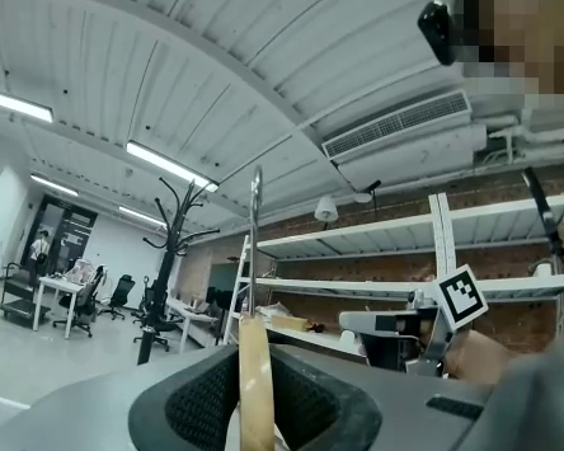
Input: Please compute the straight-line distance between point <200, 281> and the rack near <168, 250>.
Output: About 4.00 m, straight-line.
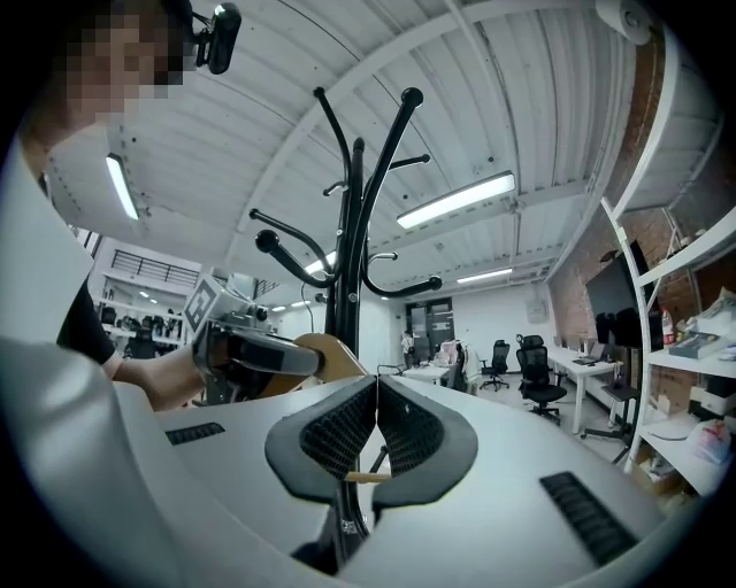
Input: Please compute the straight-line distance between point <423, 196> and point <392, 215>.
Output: About 0.51 m, straight-line.
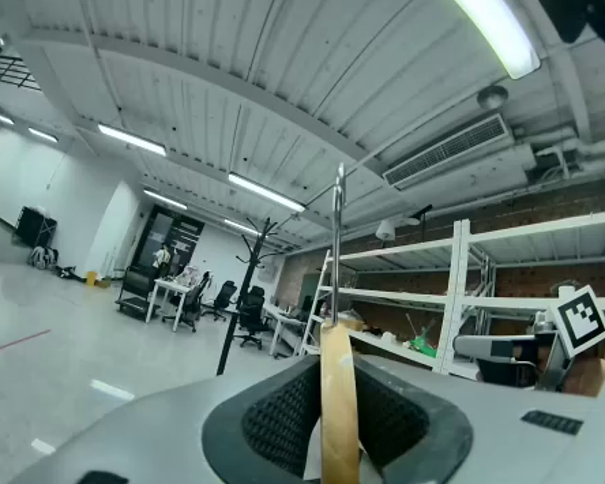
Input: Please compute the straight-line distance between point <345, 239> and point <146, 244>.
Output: About 5.77 m, straight-line.
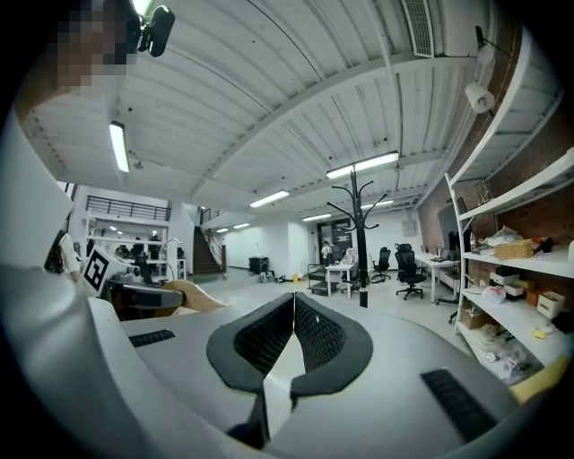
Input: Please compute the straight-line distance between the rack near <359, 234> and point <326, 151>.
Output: About 2.01 m, straight-line.
